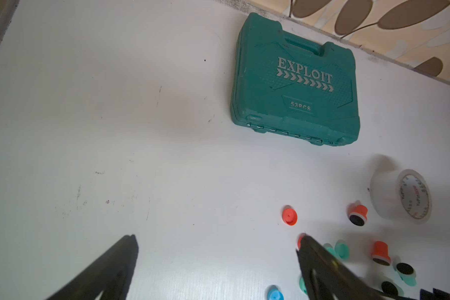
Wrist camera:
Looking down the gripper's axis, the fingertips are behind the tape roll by eighteen centimetres.
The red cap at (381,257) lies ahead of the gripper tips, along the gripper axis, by thirteen centimetres.
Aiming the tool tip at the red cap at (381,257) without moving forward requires thirty-one centimetres to the right and twenty-two centimetres down.
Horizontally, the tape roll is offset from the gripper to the right.
